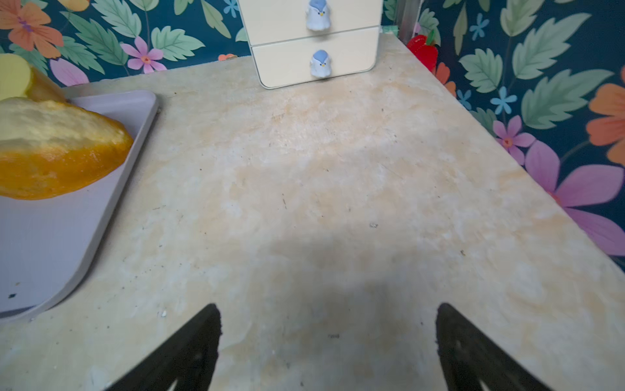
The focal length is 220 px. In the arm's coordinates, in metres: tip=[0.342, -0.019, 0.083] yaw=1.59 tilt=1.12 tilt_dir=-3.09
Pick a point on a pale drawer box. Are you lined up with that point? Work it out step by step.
Pale drawer box: at (314, 43)
Where the gripper would land if lowered straight down: (336, 338)
Offset right in the image ~ -0.017 m
Offset up in the image ~ 0.295 m
Image right, in the arm's axes = (cos(yaw), sin(yaw)) = (cos(1.59), sin(1.59)) = (-0.019, 1.000)
Image up, in the arm's axes = (-sin(yaw), cos(yaw)) = (-1.000, -0.019)
Move = offset right * image right + offset up * image up = -0.017 * (-0.019, 1.000) + 0.295 * (-1.000, -0.019) = (-0.295, -0.023) m
New position = tip + move = (0.342, -0.019) + (-0.295, -0.023) = (0.047, -0.042) m
Distance to move = sqrt((-0.295)**2 + (-0.023)**2) = 0.296 m
Lined up (within 0.02 m)? 0.296 >= 0.02, so no
